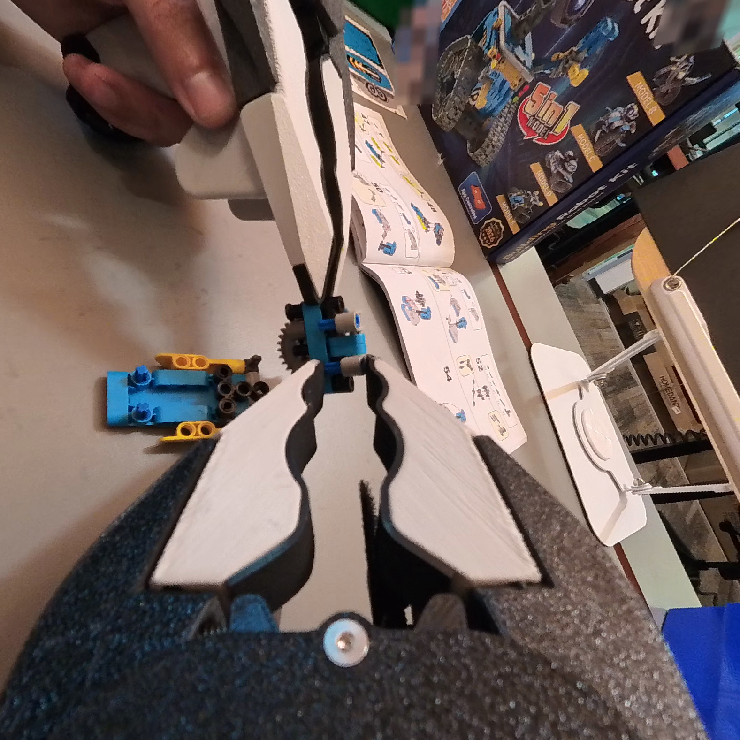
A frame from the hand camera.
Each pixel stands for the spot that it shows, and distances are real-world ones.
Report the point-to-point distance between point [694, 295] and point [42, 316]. roughly 44.4 cm
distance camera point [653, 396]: roughly 332.0 cm
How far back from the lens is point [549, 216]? roughly 41.1 cm
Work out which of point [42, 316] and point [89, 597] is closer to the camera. point [89, 597]
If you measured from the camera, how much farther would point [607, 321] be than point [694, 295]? roughly 308.9 cm
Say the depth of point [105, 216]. roughly 18.2 cm
